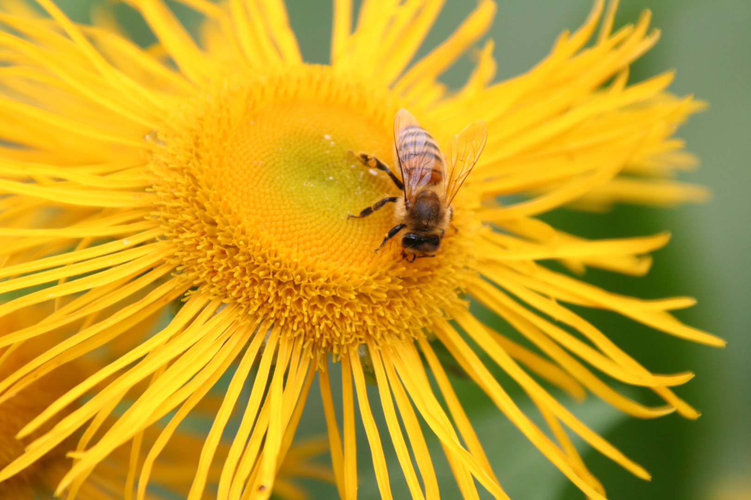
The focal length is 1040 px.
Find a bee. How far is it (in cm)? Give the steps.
Pixel: (424, 183)
Endpoints: (403, 256), (471, 123)
Size in the image = sqrt((471 - 403)^2 + (256 - 123)^2) = 149 px
Real size: about 1.3 cm
Depth = focal length * real size / size in the image = 1040 * 1.3 / 149 = 9.1 cm
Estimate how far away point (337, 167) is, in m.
0.091
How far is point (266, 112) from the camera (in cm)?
9.0
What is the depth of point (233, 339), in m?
0.083
